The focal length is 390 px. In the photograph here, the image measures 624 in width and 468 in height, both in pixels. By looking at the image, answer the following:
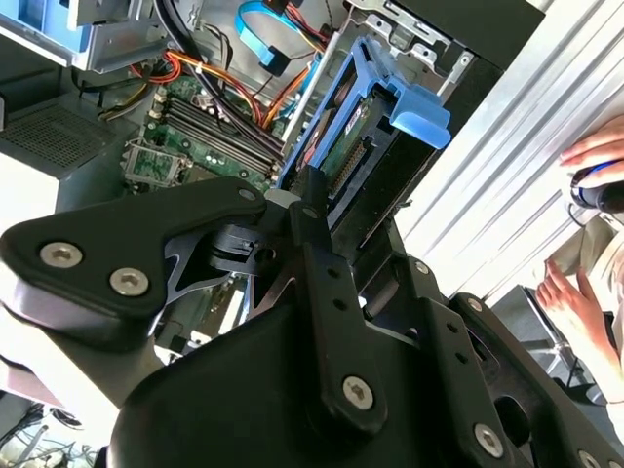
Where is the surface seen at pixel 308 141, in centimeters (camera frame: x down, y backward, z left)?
(-4.4, -18.7, 0.1)

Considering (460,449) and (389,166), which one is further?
(389,166)

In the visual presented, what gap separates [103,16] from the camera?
0.851 ft

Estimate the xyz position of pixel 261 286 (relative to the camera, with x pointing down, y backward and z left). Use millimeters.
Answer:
(16, -113, 14)

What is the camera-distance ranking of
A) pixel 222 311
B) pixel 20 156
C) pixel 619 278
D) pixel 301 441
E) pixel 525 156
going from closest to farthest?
pixel 301 441
pixel 20 156
pixel 525 156
pixel 222 311
pixel 619 278

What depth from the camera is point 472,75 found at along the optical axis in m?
0.240

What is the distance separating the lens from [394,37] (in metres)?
0.248

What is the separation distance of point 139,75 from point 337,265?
0.365 m

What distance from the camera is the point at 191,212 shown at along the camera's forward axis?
92 millimetres

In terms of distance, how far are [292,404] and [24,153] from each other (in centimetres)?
37.8

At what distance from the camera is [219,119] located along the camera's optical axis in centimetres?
41.9

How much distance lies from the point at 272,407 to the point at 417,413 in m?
0.030

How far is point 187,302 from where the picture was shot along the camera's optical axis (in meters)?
0.486

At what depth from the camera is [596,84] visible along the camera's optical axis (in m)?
0.392

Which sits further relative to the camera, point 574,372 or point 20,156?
point 574,372

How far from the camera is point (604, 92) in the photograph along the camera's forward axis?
39.5cm

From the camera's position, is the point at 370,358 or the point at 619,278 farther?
the point at 619,278

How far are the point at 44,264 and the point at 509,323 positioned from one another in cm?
174.9

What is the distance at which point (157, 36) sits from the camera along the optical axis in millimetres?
364

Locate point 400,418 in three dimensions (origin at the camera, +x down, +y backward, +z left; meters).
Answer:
(0.035, -0.071, -0.017)

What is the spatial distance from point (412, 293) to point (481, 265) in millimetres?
462

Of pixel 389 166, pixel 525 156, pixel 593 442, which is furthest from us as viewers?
pixel 525 156

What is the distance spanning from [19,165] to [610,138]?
22.11 inches
